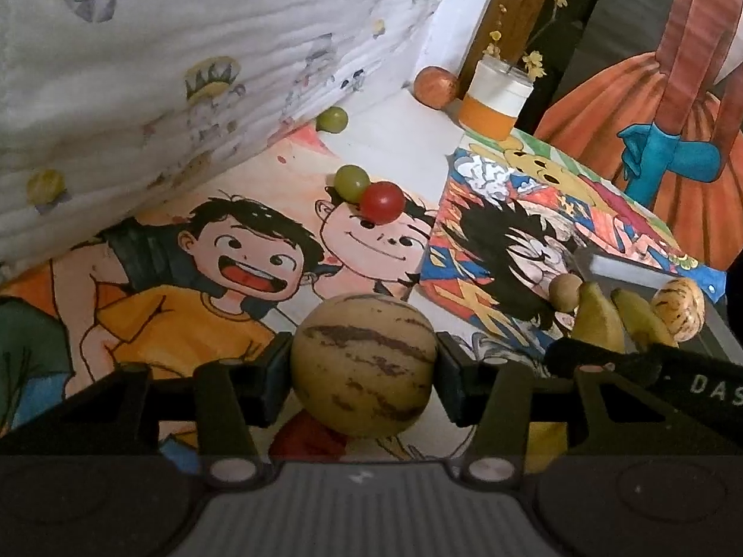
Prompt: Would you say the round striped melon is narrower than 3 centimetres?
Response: No

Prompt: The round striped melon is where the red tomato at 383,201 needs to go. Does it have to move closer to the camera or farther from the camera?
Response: Closer

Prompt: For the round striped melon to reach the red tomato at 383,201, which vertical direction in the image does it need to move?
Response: Up

